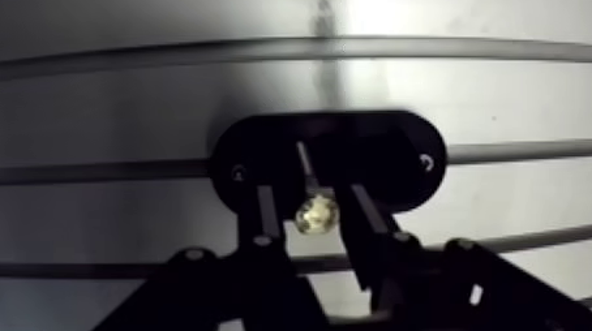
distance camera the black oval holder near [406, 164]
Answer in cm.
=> About 21.1cm.
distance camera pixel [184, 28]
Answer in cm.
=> About 19.8cm.
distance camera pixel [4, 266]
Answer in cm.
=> About 22.3cm.
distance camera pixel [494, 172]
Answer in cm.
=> About 23.5cm.
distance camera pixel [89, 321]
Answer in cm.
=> About 23.1cm.
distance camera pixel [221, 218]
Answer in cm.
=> About 22.3cm.
